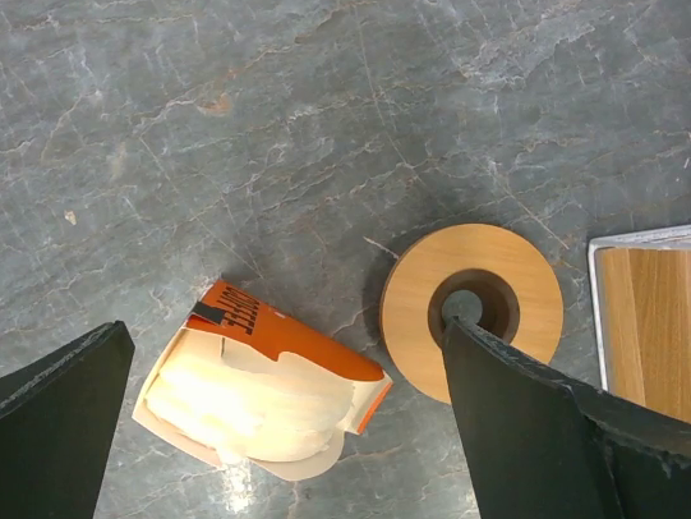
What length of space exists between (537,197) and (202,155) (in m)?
0.233

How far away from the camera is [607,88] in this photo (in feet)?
1.312

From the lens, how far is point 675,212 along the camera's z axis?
1.342 ft

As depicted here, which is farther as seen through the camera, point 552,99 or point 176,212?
point 552,99

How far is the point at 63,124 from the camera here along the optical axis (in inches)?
14.01

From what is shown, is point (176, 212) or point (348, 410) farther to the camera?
point (176, 212)

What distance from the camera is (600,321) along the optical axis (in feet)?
1.333

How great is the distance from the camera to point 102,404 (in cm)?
12.3

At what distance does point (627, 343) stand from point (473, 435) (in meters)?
0.321

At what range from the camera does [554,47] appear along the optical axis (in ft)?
1.293

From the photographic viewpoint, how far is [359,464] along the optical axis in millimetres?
390

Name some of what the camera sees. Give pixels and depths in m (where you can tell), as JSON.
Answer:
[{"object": "flat wooden ring", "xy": [471, 309]}, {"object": "grey stone tabletop", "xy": [127, 111], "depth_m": 0.361}]

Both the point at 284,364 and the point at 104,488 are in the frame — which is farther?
the point at 104,488

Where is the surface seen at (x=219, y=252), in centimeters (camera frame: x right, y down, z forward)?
(-8.7, -0.5, 37.2)

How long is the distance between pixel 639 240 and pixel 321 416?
26.3cm

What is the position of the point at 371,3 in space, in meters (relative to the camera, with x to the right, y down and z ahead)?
(0.016, -0.174, 0.378)

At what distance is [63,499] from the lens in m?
0.100

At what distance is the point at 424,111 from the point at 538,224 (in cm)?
11.1
